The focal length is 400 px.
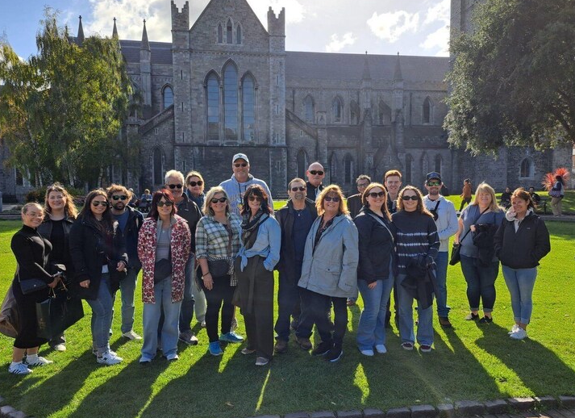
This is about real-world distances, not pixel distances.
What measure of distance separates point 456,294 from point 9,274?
963 centimetres

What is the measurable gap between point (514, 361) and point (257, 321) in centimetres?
309

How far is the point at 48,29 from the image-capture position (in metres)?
23.2

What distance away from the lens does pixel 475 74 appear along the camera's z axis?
24595 millimetres

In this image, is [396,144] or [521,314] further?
[396,144]

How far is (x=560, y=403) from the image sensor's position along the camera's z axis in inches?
160

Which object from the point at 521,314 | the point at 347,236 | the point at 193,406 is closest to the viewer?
the point at 193,406

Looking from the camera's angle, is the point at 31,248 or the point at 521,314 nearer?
the point at 31,248

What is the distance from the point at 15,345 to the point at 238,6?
30.0 m

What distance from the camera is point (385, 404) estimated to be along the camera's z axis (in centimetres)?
396

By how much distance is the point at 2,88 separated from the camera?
22.5 m

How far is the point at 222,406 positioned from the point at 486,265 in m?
4.15

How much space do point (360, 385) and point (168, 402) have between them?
77.9 inches

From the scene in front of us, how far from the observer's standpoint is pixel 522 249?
538 cm

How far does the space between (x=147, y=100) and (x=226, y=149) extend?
1267 centimetres

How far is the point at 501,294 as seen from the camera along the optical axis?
761 cm

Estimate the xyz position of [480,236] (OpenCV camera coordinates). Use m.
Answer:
(2.74, 0.38, 5.80)

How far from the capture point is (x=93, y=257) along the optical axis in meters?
4.53

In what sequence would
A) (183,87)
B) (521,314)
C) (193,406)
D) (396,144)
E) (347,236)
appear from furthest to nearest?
(396,144) > (183,87) > (521,314) > (347,236) > (193,406)

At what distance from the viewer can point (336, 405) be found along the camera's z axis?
12.9ft

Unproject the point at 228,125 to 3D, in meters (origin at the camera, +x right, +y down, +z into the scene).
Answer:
(-4.50, -6.37, 30.42)

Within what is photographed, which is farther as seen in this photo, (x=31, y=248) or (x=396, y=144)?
(x=396, y=144)

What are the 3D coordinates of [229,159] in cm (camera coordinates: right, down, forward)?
(-441, -376, 3023)
